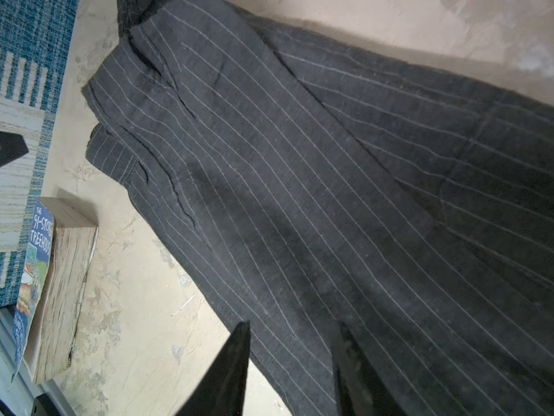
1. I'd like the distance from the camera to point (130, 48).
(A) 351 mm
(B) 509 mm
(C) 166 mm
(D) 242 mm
(D)
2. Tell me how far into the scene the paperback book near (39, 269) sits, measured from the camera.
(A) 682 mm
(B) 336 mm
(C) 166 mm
(B)
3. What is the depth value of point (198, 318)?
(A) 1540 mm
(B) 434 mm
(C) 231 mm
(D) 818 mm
(C)
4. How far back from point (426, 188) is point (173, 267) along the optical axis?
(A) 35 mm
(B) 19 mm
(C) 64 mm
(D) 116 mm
(D)
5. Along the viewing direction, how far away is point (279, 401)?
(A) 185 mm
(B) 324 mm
(A)
